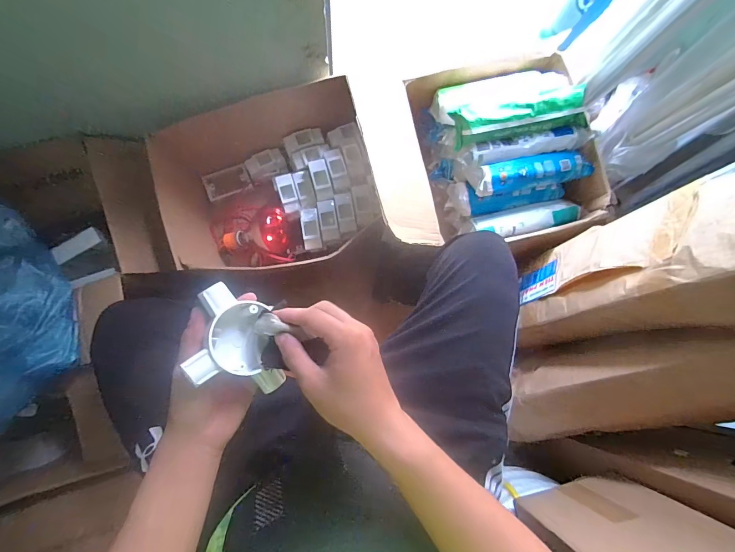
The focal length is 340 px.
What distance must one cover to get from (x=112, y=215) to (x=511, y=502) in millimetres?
966

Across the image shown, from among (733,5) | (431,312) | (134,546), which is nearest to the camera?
(134,546)

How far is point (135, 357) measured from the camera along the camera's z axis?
51.9 cm

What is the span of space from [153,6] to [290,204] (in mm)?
471

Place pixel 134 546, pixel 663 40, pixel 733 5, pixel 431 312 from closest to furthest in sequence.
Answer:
1. pixel 134 546
2. pixel 431 312
3. pixel 733 5
4. pixel 663 40

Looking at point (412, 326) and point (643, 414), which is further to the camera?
point (643, 414)

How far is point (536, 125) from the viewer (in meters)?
0.791

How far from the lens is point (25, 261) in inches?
23.44

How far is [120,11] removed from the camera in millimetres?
663

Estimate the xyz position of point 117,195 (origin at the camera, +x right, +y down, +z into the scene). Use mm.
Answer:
(-494, -159, 681)

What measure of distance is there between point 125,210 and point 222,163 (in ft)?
0.969

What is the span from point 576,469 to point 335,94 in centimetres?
104.7

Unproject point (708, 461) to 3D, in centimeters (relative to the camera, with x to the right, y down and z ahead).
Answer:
(56.0, 30.4, 56.5)

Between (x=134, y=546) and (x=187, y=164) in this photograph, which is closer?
(x=134, y=546)

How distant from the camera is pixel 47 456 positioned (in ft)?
2.601

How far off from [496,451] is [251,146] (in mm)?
871

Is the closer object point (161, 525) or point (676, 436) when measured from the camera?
point (161, 525)

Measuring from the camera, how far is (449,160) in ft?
3.114

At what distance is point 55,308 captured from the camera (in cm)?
61.7

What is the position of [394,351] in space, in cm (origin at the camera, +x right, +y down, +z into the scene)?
(3.7, 10.4, 47.5)

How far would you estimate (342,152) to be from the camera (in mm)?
901

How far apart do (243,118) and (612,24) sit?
104.1cm

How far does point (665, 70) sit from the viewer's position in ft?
2.401
